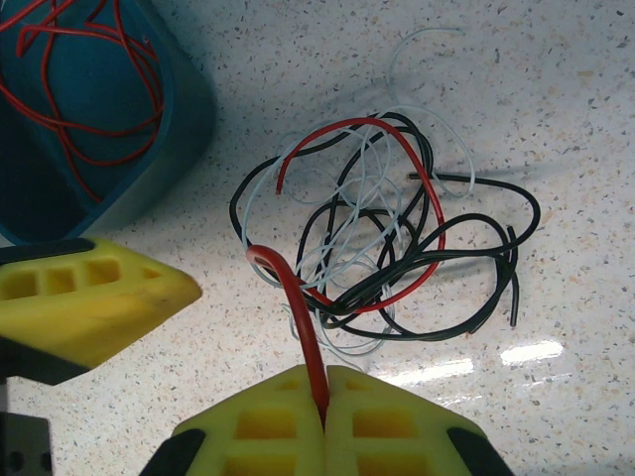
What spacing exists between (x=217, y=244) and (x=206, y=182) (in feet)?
0.14

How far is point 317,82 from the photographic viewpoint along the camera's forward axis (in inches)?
9.53

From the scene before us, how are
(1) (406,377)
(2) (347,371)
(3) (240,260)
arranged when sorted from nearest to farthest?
1. (2) (347,371)
2. (1) (406,377)
3. (3) (240,260)

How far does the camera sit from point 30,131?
30.1 centimetres

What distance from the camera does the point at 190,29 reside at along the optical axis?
0.26m

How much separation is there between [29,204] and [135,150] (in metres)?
0.08

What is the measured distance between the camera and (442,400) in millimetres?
241

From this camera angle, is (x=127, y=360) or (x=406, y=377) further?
(x=127, y=360)

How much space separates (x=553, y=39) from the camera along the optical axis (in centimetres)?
20.4

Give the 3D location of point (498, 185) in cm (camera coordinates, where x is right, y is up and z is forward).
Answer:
(10.1, 3.1, 21.6)

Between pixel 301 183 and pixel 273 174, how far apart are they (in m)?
0.02

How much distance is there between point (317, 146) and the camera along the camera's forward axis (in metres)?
0.24

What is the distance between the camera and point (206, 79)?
0.864 ft

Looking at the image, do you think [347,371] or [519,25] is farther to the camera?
[519,25]

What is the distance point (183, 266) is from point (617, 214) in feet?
0.89

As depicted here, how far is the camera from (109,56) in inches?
11.00

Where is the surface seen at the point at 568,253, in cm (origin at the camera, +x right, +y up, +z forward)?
(13.7, -0.6, 21.3)

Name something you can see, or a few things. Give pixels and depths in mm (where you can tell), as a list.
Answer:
- cables (387, 249)
- teal bin (190, 110): 218 mm
